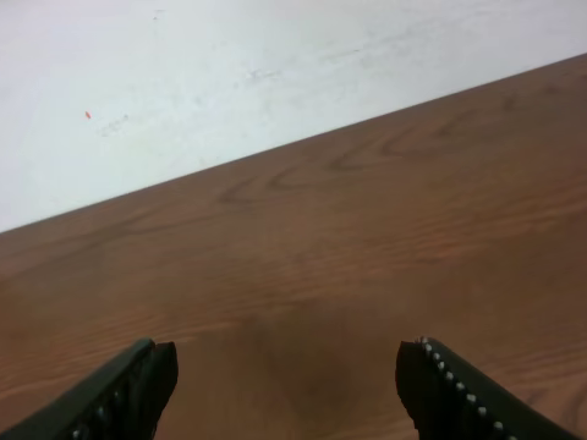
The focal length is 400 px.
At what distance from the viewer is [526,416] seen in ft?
0.200

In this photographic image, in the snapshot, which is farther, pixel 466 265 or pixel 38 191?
pixel 38 191

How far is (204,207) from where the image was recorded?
2.238ft

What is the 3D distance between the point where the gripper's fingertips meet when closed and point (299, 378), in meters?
0.384

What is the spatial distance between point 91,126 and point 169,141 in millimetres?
127

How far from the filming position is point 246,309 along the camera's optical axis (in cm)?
52.5

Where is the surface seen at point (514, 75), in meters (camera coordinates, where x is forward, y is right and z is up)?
(0.777, 0.432, 0.284)

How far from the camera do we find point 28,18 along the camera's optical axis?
0.535 m

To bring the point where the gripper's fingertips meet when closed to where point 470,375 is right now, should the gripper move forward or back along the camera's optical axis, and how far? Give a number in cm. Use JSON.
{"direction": "back", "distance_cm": 2.1}

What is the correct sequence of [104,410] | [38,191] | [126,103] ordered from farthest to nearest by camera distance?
[38,191] > [126,103] > [104,410]

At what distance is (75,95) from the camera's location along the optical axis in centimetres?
61.2

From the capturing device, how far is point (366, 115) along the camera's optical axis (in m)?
0.758

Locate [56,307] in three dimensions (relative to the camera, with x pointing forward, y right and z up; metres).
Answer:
(0.589, -0.356, -0.132)

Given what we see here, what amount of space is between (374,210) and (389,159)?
122 mm

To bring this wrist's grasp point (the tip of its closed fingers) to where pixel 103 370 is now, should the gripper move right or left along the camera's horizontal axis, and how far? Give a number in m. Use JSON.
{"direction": "left", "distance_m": 0.034}

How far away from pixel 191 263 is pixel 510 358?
0.432 meters

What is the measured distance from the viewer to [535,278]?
0.481 metres

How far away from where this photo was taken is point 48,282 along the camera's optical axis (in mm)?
627

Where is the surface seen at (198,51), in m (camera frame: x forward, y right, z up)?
(0.613, -0.147, 0.261)

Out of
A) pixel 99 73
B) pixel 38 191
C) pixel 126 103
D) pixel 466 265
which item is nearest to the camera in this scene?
pixel 466 265

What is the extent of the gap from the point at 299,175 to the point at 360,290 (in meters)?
0.257

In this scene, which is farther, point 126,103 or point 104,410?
point 126,103

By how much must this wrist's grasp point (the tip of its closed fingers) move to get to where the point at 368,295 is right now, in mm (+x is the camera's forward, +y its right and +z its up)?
(413, 98, -62)

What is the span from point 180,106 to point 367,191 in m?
0.341

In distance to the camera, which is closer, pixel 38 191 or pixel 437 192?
pixel 437 192

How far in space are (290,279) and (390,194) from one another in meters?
0.210

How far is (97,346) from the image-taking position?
52.8 cm
